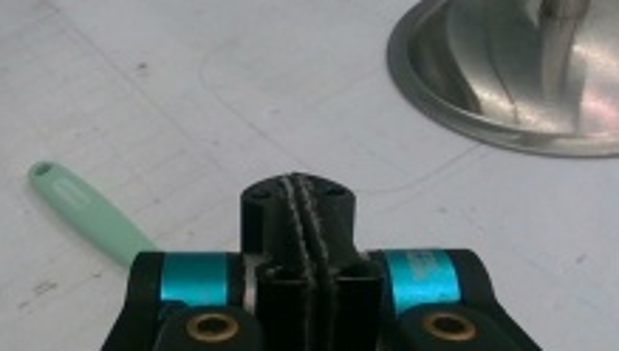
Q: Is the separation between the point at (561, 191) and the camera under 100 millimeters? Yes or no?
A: no
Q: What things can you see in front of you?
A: I can see a green handle, a shiny metal object with a round base, and my black and blue gripper over a pale, marked surface.
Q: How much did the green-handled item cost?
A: I can't tell from the photo.
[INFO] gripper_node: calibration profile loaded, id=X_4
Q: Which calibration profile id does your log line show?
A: X_4
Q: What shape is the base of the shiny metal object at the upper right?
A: Round, like a disc
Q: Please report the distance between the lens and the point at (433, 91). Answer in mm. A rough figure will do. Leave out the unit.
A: 273
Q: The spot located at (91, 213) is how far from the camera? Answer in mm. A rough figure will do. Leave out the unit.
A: 238
